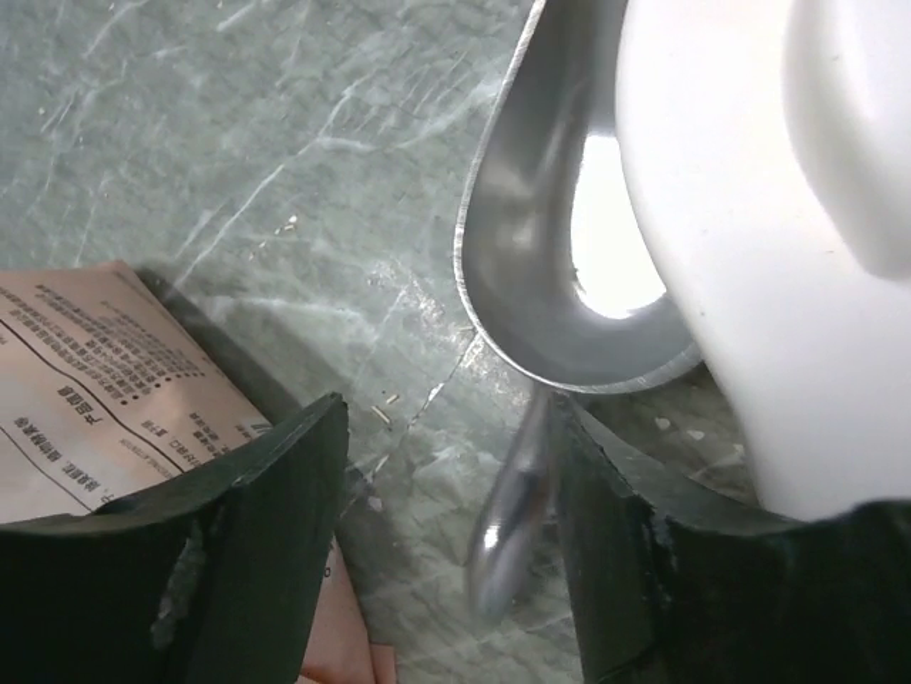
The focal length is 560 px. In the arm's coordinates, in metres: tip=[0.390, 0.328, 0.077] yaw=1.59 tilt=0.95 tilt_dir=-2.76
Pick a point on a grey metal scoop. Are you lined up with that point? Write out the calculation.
Grey metal scoop: pixel (561, 288)
Where the gripper would land, going straight down: (526, 388)
Error right in the image ≈ 0.019 m
Error up in the image ≈ 0.035 m
Image right, in the arm's axes = (cos(yaw), sin(yaw)) = (cos(1.59), sin(1.59)) = (-0.019, 1.000)
Image up, in the arm's axes = (-sin(yaw), cos(yaw)) = (-1.000, -0.019)
Move = error right × image right + error up × image up = 0.019 × (-0.019, 1.000) + 0.035 × (-1.000, -0.019) = (-0.035, 0.018) m
New position = tip + move = (0.390, 0.328) + (-0.035, 0.018) = (0.355, 0.346) m
Distance to move = √((-0.035)² + 0.018²) = 0.039 m
Lined up (within 0.02 m)? 0.039 ≥ 0.02, so no
